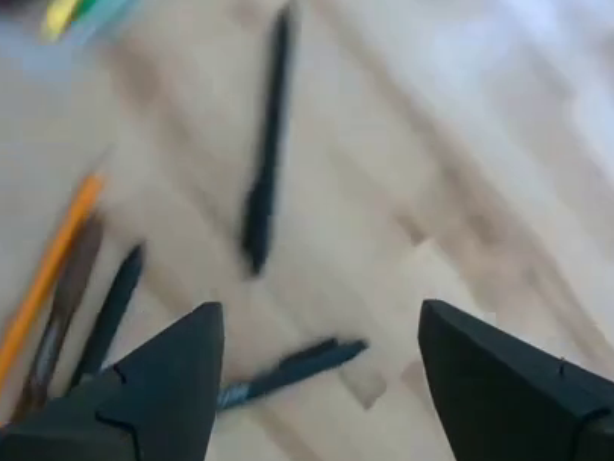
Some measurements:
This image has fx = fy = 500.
Question: Reading the photo row by row from the bottom, which of the orange pencil at (x=88, y=191) or the yellow pen at (x=62, y=9) would you reach first?
Answer: the orange pencil

Question: After rotating the image 180 degrees, would the orange pencil at (x=88, y=191) be shown higher than the yellow pen at (x=62, y=9)?
Answer: yes

